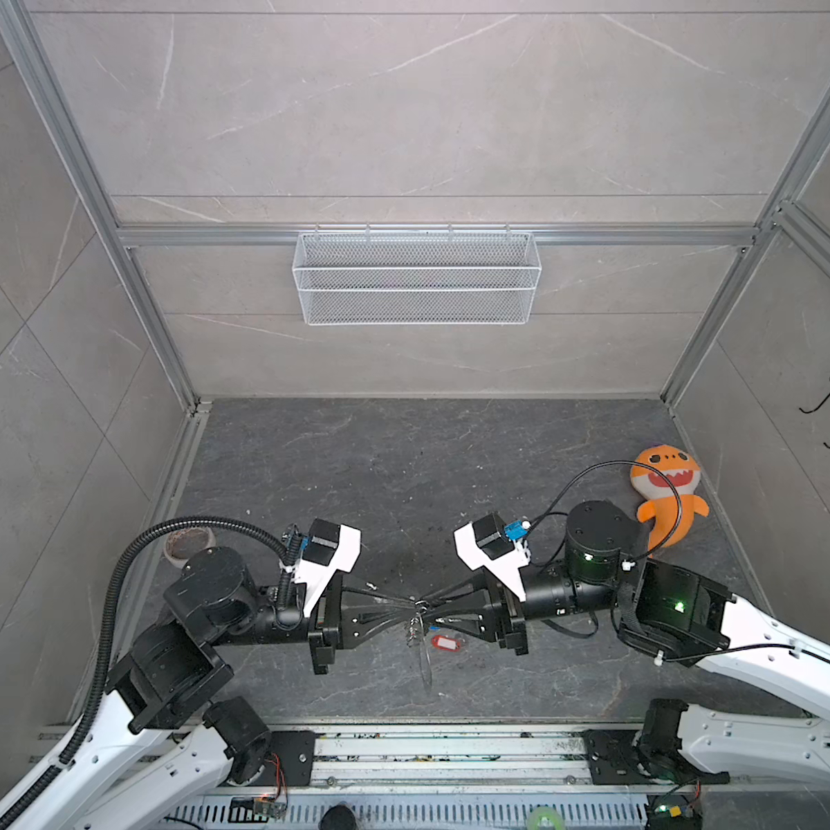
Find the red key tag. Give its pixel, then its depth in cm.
(442, 642), 85.8 cm
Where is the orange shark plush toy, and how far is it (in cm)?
(667, 476), 98.2 cm
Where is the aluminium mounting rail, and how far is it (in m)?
(384, 759), 0.763 m
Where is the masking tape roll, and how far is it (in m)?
(182, 543), 0.982 m
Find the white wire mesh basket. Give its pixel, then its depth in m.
(336, 285), 0.952 m
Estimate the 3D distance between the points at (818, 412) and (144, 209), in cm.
120.8
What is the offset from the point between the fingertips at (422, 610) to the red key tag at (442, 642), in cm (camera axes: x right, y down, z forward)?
4.3, 16.3, 32.3
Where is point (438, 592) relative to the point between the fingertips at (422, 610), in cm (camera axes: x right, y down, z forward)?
1.7, -2.0, -0.3
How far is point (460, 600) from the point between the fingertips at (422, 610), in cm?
5.0
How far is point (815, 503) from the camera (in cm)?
84.6
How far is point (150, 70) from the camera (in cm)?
75.0
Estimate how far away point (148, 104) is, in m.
0.781
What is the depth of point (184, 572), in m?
0.445
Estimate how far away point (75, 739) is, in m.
0.436
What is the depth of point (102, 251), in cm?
92.0
